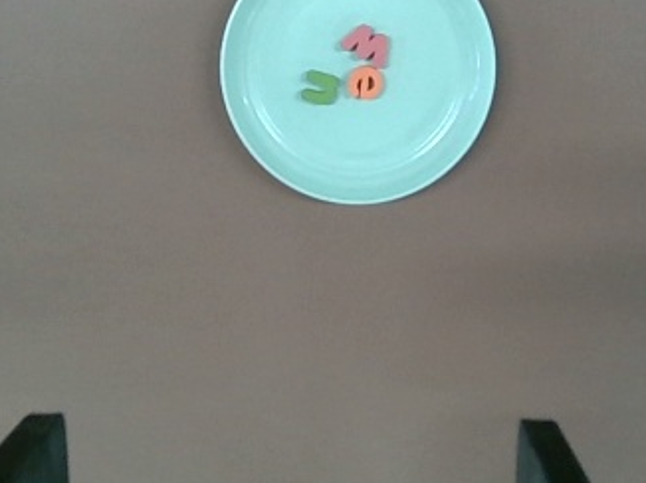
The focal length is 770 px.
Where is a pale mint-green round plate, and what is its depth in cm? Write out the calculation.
Pixel: (351, 149)
Edges: (220, 66), (494, 66)
Apparent size = 494 - 220 = 274 px
True size ≈ 19.8 cm
Distance = focal length * true size / apparent size = 770 * 19.8 / 274 = 55.6 cm
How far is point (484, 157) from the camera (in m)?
0.59
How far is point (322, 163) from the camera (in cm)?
58.7
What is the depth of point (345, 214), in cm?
60.5
